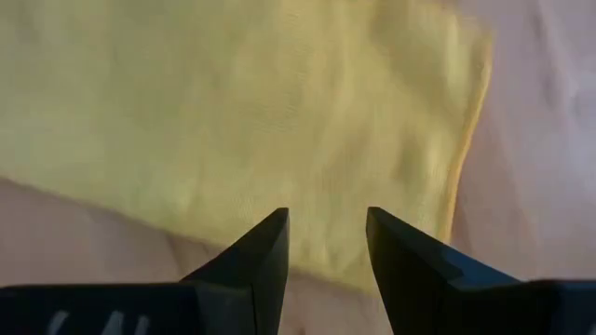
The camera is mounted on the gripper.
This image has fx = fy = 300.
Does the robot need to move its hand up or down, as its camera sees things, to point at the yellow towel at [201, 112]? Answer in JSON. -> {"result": "up"}
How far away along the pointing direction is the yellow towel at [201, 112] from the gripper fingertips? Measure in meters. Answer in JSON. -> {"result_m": 0.043}
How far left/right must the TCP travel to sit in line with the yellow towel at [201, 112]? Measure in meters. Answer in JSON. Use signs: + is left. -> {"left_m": 0.055}
